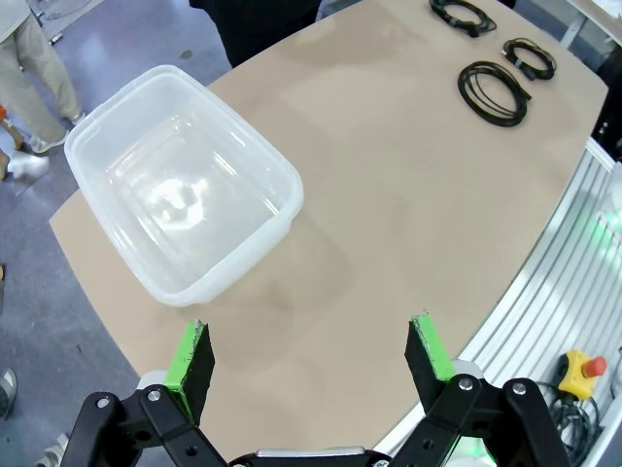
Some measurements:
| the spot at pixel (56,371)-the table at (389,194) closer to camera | table at (389,194) |
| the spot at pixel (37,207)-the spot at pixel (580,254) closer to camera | spot at pixel (580,254) |
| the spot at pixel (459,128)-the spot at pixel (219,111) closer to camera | spot at pixel (219,111) |
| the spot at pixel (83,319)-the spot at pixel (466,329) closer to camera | spot at pixel (466,329) |
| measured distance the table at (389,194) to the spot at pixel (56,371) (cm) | 158.4 |
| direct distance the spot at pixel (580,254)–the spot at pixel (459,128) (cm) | 42.3 |
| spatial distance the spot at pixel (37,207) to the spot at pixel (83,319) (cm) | 74.6 |
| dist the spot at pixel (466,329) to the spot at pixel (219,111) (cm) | 43.8 |
